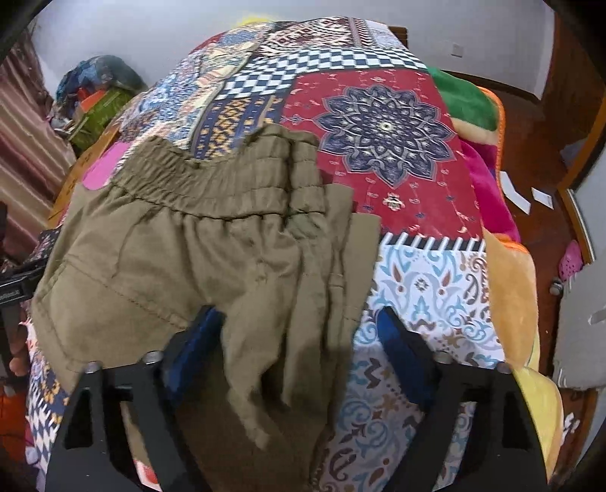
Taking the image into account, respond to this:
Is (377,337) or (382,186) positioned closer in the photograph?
(377,337)

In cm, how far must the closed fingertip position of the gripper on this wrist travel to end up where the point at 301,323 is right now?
3.0

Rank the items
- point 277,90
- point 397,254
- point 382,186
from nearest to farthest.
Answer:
point 397,254
point 382,186
point 277,90

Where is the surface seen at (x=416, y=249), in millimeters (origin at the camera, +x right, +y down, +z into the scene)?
(70, -1, 125)

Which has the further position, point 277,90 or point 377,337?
point 277,90

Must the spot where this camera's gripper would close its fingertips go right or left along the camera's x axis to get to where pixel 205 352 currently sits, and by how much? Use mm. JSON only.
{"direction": "left", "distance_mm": 39}

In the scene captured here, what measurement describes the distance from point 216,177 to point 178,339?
3.87 inches

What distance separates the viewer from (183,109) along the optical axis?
0.236m

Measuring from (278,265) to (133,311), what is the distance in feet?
0.258

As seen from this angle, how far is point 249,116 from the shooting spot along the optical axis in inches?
7.49

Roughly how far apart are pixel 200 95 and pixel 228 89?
1.56 inches

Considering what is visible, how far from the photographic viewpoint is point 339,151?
0.553ft

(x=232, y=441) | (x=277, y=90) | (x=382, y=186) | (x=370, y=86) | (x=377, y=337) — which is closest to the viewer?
(x=232, y=441)

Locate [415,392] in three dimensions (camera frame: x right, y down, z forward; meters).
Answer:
(0.041, 0.049, 0.063)

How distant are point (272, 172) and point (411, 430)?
0.503 feet

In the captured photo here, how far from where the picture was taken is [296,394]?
8.4 cm

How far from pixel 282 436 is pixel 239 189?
4.97 inches

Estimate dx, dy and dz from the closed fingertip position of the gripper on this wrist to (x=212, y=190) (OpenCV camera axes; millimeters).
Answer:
(-52, -73, 2)

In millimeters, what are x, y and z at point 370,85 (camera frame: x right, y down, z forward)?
(76, -169, 186)

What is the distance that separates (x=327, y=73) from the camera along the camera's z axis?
210 millimetres

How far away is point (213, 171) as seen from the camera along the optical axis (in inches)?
5.45

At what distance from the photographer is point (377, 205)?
146 millimetres

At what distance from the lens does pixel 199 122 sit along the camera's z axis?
0.207 m

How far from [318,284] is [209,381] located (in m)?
0.067

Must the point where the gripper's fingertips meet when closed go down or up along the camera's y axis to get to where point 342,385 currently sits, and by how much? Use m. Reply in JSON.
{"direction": "down", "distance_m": 0.026}

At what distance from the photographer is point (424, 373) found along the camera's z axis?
61 millimetres

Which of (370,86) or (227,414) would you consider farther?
(370,86)
